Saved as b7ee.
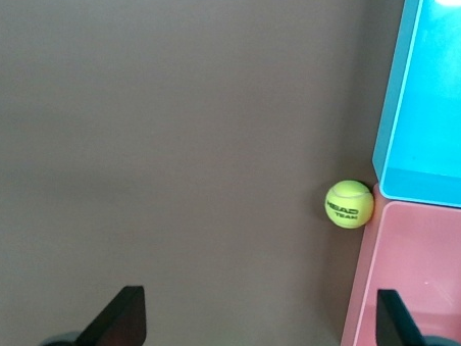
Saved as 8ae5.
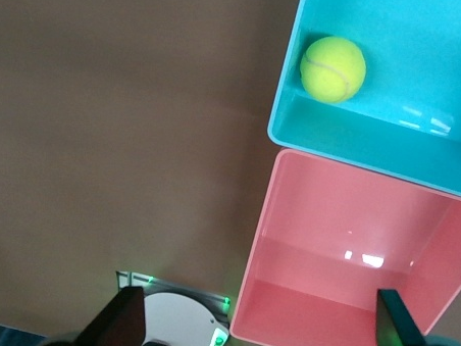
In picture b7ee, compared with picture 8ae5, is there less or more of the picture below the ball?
less

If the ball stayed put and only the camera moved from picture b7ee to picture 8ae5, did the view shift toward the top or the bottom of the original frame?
the bottom

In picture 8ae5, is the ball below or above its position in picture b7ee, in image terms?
above

